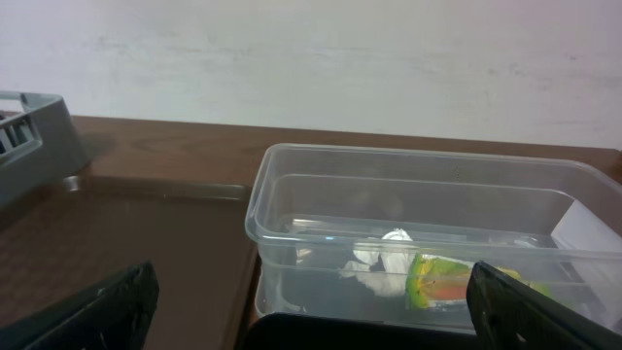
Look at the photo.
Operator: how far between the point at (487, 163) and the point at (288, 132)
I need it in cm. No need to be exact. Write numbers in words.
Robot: Thirty-seven centimetres
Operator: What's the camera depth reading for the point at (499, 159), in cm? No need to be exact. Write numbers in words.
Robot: Thirty-one centimetres
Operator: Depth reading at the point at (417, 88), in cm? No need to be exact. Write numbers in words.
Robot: Fifty-eight centimetres
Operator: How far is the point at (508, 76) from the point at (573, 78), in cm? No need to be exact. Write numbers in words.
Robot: Eleven centimetres
